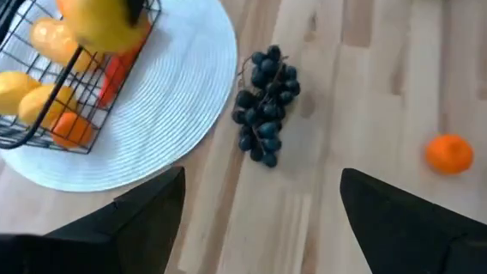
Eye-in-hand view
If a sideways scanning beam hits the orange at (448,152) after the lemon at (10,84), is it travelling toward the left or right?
Right
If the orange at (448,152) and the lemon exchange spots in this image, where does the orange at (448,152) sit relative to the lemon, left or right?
Left
